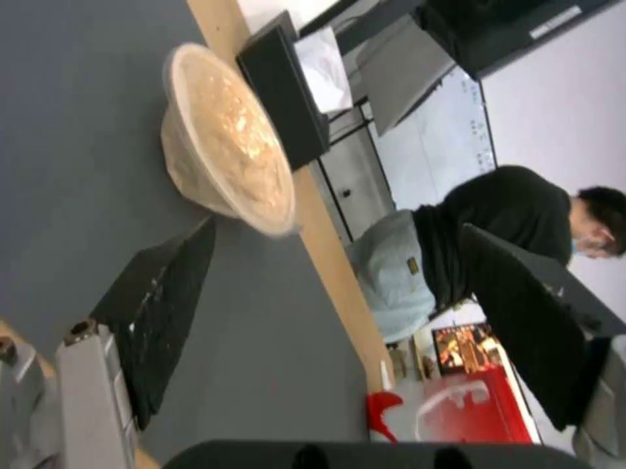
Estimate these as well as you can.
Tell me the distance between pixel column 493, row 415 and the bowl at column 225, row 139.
~52 cm
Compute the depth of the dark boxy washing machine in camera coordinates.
Not found
